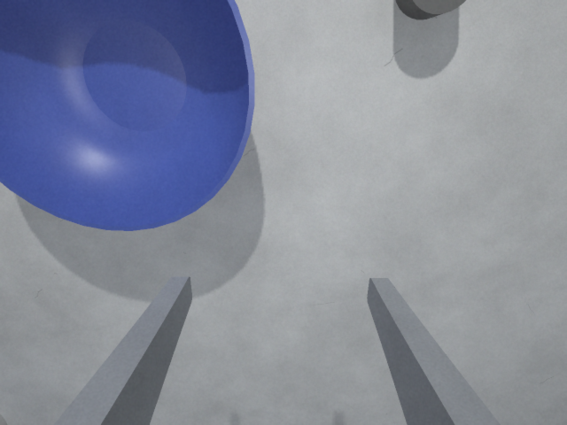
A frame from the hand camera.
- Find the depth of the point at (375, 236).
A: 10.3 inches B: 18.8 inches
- A: 10.3 inches
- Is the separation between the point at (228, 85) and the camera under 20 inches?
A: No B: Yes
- B: Yes
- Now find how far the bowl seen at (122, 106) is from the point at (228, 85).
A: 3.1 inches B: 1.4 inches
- A: 3.1 inches
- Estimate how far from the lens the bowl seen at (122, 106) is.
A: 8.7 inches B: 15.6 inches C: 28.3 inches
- A: 8.7 inches
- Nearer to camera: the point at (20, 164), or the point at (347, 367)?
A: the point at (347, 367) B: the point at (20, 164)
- B: the point at (20, 164)
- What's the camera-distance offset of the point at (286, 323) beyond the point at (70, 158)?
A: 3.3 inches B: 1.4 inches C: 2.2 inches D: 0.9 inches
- A: 3.3 inches
